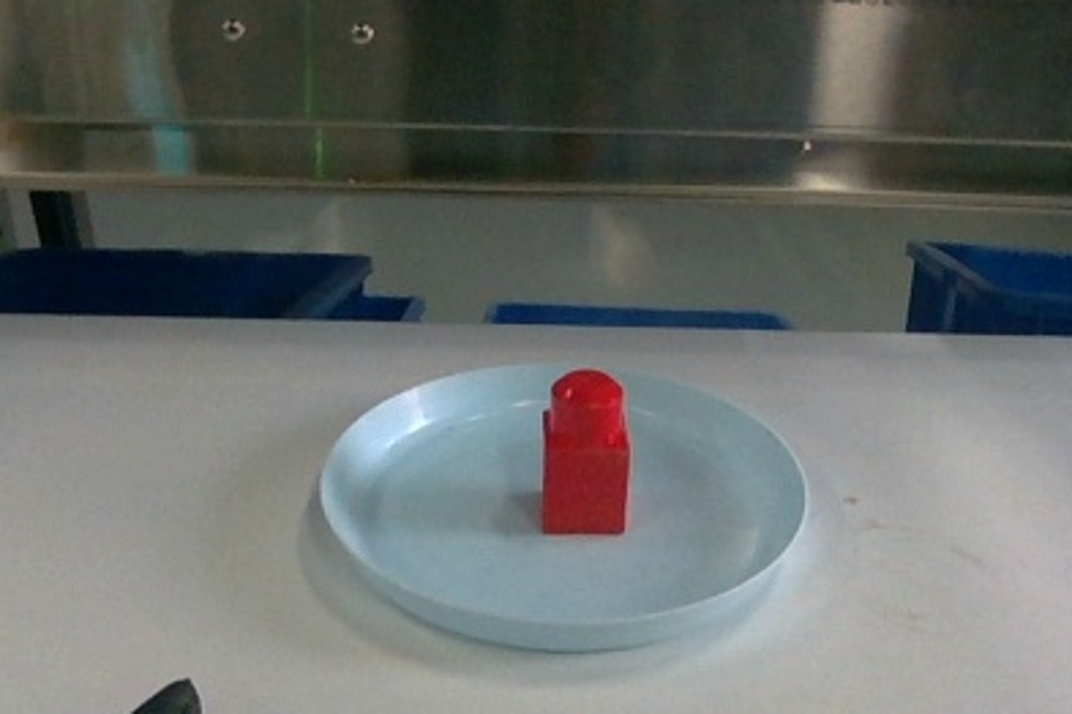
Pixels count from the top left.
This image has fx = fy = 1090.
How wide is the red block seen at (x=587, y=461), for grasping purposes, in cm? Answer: It measures about 3.0 centimetres.
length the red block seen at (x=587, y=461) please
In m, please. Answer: Maybe 0.059 metres.
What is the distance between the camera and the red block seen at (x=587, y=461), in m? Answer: Around 0.387 metres.
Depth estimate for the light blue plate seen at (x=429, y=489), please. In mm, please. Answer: Close to 428 millimetres.
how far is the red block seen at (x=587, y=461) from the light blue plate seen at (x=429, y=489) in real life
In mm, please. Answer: Roughly 74 millimetres in a straight line.
